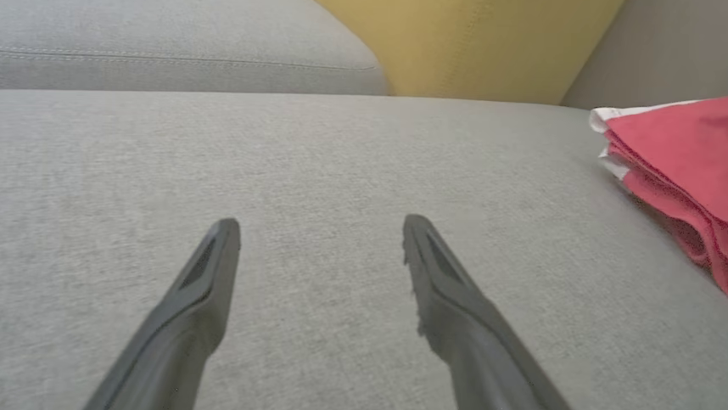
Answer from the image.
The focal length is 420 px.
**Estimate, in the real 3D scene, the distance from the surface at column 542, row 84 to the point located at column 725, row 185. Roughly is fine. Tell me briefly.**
I get 43 cm.

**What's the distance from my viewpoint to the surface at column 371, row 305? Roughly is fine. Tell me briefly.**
Maybe 18 cm.

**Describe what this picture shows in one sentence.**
Two dark gripper fingers reach over a light grey fabric sofa seat, with a yellow cushion at the back and a folded pile of red and white cloth on the right.

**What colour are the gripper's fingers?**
Dark grey

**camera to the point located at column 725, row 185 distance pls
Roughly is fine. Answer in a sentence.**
The camera is 29 cm from the point located at column 725, row 185.

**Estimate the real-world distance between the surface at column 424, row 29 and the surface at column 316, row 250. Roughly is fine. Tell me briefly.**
Around 51 cm, point to point.

